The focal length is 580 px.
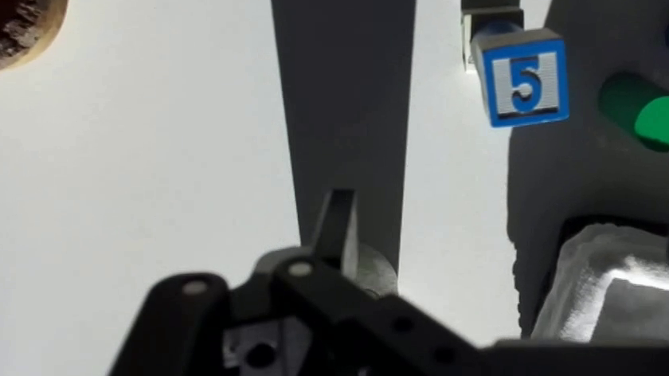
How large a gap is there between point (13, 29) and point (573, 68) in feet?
0.92

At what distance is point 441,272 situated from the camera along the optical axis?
371 mm

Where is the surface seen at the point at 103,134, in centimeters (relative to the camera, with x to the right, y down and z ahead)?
(-13.8, -3.3, 36.9)

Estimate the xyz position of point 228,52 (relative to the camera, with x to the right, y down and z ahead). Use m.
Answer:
(-0.059, -0.078, 0.338)

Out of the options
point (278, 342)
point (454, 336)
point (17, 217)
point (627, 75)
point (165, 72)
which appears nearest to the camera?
point (454, 336)

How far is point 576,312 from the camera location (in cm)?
27.1

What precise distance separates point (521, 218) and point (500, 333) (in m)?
0.08

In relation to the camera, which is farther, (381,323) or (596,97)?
(596,97)

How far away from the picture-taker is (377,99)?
0.34 meters

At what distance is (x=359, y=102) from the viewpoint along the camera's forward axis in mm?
337

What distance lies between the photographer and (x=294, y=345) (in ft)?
0.39

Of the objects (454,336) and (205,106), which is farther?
(205,106)

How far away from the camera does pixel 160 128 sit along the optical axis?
1.188 feet

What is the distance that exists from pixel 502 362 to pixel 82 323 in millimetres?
400

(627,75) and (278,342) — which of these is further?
(627,75)

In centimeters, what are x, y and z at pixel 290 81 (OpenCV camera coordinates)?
(-2.5, -6.1, 33.9)

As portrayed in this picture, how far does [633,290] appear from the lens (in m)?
0.34

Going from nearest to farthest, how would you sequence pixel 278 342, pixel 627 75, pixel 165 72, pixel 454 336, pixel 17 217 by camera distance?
pixel 454 336
pixel 278 342
pixel 627 75
pixel 165 72
pixel 17 217

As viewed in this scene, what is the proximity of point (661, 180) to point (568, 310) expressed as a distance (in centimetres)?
11.5

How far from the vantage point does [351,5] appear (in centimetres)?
31.7

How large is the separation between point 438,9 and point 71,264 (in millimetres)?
288

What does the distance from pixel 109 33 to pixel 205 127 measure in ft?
0.24

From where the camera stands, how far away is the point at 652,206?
33.4 centimetres
